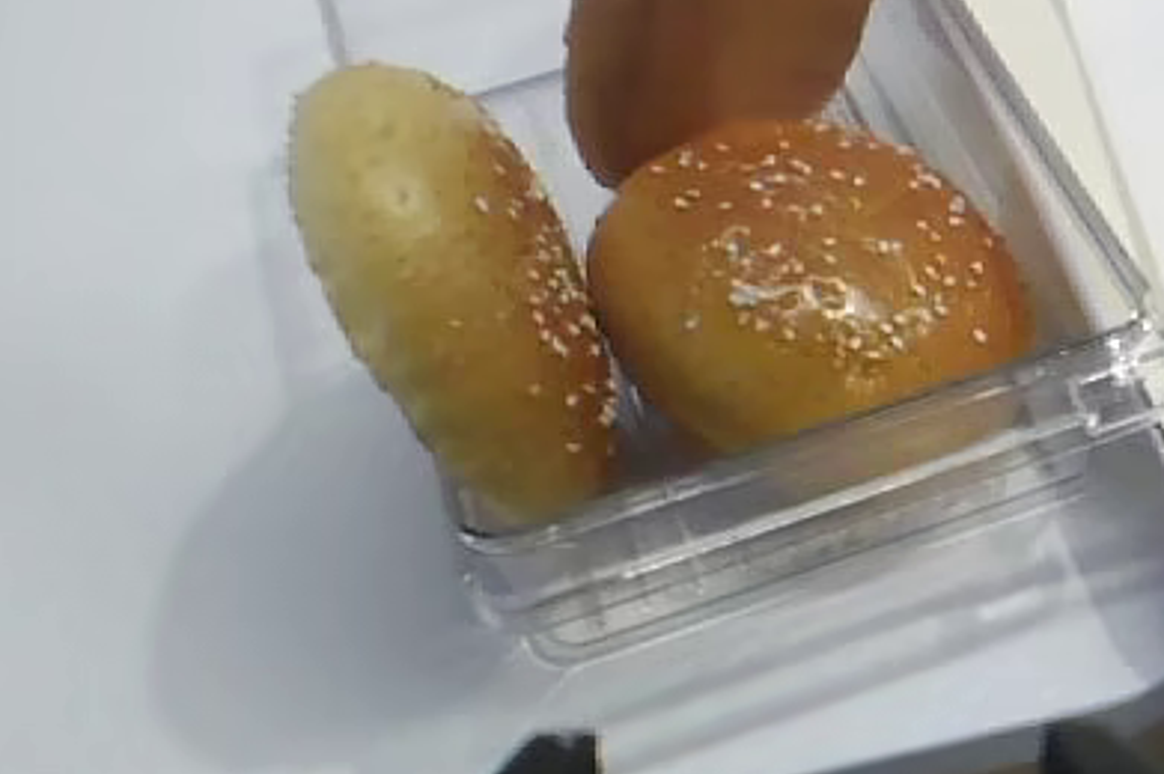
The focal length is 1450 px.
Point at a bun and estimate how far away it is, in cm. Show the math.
Location: (445, 263)
Opposite edges: (348, 69), (568, 508)
Apparent span = sqrt((568 - 348)**2 + (508 - 69)**2) = 491 px
Actual span ~ 8.3 cm
Distance = focal length * actual span / apparent span = 1450 * 8.3 / 491 = 24.5 cm
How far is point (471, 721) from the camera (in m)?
0.300
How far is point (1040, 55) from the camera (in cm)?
38.4
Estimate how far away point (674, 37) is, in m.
0.306
